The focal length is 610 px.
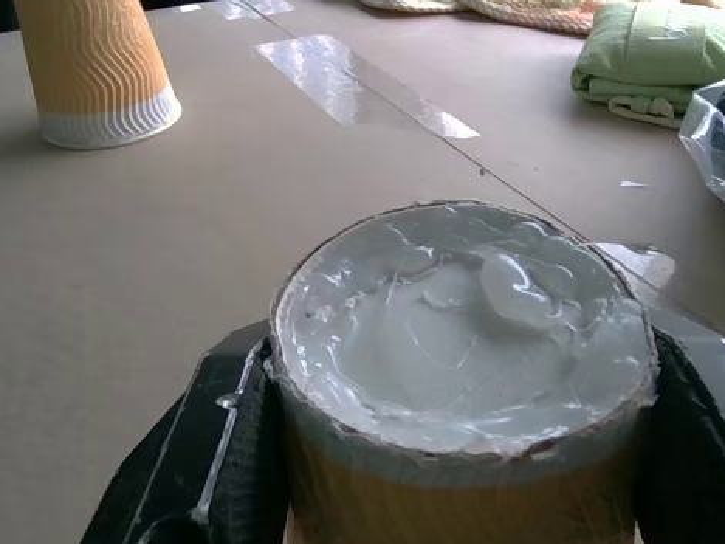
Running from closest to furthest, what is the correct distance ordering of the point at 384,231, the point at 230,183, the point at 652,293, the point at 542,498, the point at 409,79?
the point at 542,498
the point at 384,231
the point at 652,293
the point at 230,183
the point at 409,79

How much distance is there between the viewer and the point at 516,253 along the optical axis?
9.3 cm

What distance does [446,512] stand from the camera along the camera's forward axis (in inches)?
2.66

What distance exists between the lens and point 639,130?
0.31 meters

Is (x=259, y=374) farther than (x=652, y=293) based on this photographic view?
No

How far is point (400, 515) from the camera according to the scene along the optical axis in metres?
0.07

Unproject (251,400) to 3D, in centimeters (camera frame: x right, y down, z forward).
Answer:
(-1.3, 1.6, 7.6)

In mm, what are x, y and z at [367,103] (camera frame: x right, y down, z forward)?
(3, -98, 355)

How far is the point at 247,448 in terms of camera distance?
0.07m

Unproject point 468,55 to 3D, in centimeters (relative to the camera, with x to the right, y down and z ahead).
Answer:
(7.3, -14.9, 41.6)

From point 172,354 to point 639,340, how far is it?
156mm

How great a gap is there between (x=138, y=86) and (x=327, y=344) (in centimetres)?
28.1

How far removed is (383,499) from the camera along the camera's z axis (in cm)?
7.0

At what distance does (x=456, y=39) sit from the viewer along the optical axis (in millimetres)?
446

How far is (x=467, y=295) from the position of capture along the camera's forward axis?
89mm

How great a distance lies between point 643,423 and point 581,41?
0.43 metres

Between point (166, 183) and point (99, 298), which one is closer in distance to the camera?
point (99, 298)

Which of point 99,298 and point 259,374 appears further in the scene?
point 99,298

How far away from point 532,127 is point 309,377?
27.4 cm

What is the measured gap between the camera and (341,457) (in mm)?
71

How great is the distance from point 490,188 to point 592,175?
4.9 cm

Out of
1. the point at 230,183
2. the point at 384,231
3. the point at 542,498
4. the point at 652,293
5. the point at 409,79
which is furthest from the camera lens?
the point at 409,79

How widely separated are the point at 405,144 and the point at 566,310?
0.776 feet
